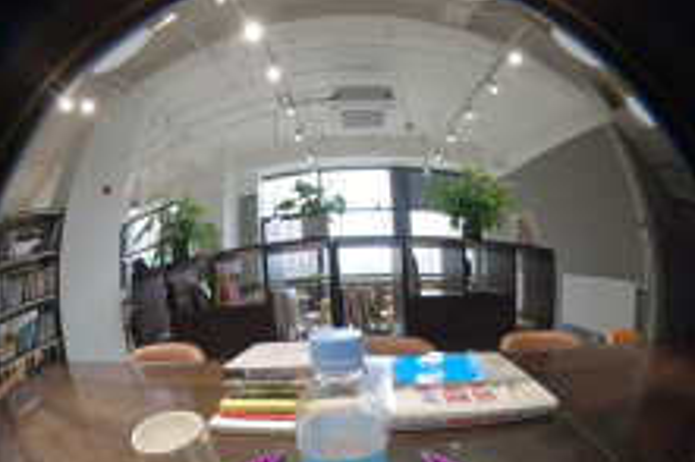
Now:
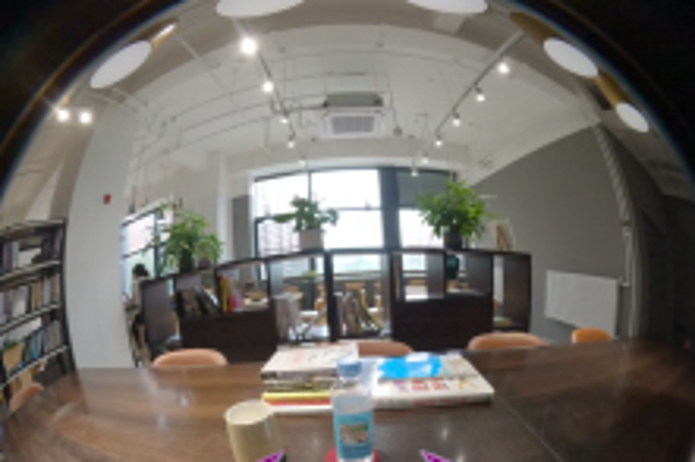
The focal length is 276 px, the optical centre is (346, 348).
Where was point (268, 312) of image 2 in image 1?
[266, 307]
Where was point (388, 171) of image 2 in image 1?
[399, 171]
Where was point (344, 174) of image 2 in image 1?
[354, 174]
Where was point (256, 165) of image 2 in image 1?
[264, 162]
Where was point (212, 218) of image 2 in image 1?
[218, 216]
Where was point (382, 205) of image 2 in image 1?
[393, 206]
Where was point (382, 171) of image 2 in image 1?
[393, 171]
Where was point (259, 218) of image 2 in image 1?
[266, 218]
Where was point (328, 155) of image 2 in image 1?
[338, 154]
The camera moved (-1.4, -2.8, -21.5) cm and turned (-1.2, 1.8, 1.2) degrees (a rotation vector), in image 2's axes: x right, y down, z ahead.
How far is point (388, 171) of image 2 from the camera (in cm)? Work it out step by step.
Match in image 1: (399, 171)
Lens distortion: too large to triangulate
Estimated depth ≈ 557.8 cm
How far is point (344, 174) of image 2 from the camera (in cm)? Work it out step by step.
Match in image 1: (354, 174)
Lens distortion: too large to triangulate
Estimated depth ≈ 562.5 cm
